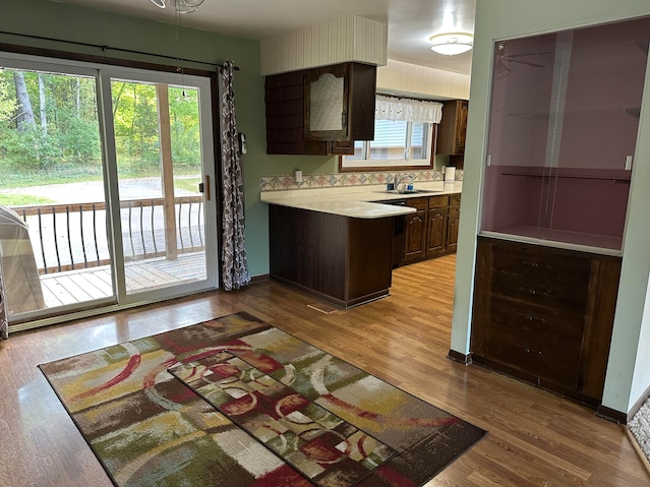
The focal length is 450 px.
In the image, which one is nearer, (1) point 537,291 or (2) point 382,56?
(1) point 537,291

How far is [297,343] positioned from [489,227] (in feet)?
5.35

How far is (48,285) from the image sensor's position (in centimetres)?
381

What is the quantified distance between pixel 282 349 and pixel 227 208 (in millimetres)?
1786

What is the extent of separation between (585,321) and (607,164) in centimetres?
93

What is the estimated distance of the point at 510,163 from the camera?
302cm

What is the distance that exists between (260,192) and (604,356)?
11.5 ft

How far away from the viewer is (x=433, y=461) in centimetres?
213

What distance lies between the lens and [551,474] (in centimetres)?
206

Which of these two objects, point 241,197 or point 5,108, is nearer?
point 5,108

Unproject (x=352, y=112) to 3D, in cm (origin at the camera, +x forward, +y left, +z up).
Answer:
(406, -25, 120)

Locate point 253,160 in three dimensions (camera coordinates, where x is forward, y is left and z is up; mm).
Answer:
(4789, 765, 895)

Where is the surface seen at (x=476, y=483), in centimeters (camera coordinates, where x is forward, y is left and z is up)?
(200, -68, -107)

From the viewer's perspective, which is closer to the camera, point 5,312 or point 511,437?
point 511,437

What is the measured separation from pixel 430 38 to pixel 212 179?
260cm

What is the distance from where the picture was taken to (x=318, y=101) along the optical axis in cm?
436

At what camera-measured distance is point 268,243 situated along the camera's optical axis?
5.07m

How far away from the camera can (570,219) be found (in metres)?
2.98

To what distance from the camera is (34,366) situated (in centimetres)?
300

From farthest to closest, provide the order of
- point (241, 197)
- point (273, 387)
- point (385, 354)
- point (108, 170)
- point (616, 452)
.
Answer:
point (241, 197) → point (108, 170) → point (385, 354) → point (273, 387) → point (616, 452)

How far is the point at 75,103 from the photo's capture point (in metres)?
3.67

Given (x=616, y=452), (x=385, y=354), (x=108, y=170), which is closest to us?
(x=616, y=452)

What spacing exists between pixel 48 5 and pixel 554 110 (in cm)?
375
